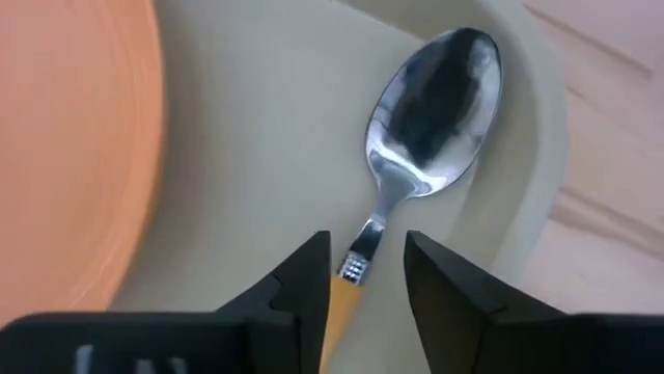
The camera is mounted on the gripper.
distance the spot at <49, 167> and the spot at <490, 182>
A) 0.174 m
B) 0.110 m
A) 0.174 m
Is the spot at <84, 220> at less than 0.09 m from the camera?
A) Yes
B) No
B) No
Need depth of the spot at <49, 167> from the camera.
A) 0.135 m
B) 0.246 m
C) 0.449 m
D) 0.074 m
A) 0.135 m
